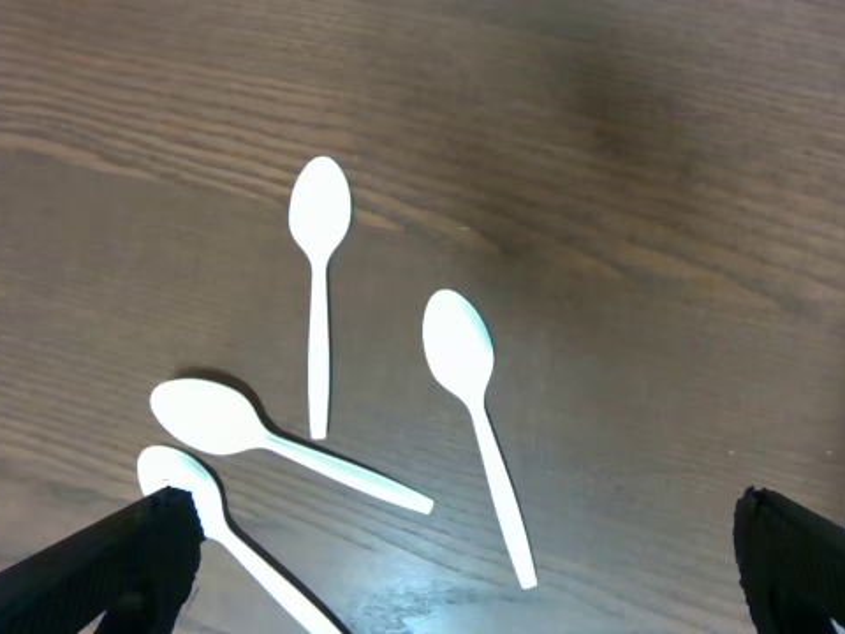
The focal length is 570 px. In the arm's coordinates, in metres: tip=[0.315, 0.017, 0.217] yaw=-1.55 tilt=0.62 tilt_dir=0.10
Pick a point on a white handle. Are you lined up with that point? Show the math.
White handle: pixel (500, 485)
Where the gripper would land, going straight down: (479, 445)
Error right in the image ≈ 0.012 m
Error up in the image ≈ -0.021 m
Image right, in the arm's axes = (cos(yaw), sin(yaw)) = (cos(-1.55), sin(-1.55)) = (0.021, -1.000)
Image up, in the arm's axes = (-sin(yaw), cos(yaw)) = (1.000, 0.021)
Move = error right × image right + error up × image up = 0.012 × (0.021, -1.000) + (-0.021) × (1.000, 0.021) = (-0.021, -0.012) m
Target = tip + move = (0.315, 0.017) + (-0.021, -0.012) = (0.294, 0.005) m
Length of the move = √((-0.021)² + (-0.012)²) = 0.024 m
Lined up (within 0.02 m)? 0.024 ≥ 0.02, so no
